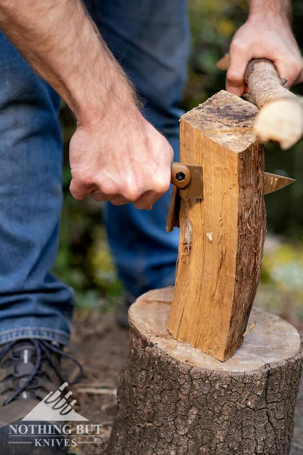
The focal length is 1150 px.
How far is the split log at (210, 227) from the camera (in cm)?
122.7
